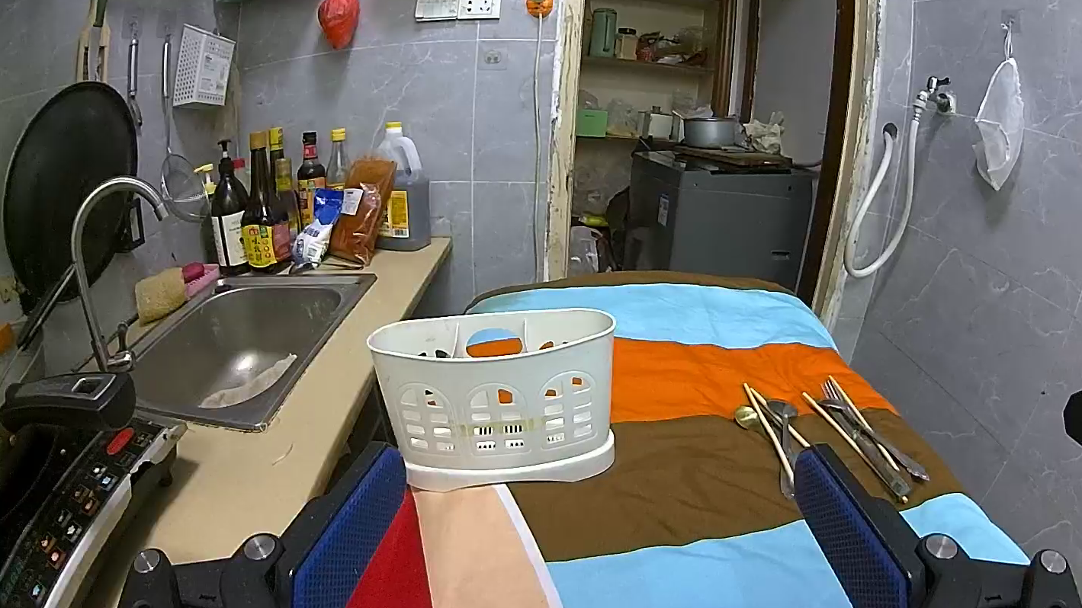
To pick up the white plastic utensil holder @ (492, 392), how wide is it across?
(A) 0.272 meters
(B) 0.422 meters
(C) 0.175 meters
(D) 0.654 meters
(C) 0.175 meters
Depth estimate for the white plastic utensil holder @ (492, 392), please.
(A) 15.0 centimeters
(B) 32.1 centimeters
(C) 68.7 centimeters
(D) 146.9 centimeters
(B) 32.1 centimeters
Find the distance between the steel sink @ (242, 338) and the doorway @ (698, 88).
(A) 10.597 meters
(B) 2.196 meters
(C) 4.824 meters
(B) 2.196 meters
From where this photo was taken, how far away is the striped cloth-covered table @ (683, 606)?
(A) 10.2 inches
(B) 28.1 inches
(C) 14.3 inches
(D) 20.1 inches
(A) 10.2 inches
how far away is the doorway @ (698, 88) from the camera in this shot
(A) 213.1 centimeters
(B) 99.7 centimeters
(A) 213.1 centimeters
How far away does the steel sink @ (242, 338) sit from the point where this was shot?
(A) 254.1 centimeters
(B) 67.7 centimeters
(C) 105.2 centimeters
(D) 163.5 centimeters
(B) 67.7 centimeters
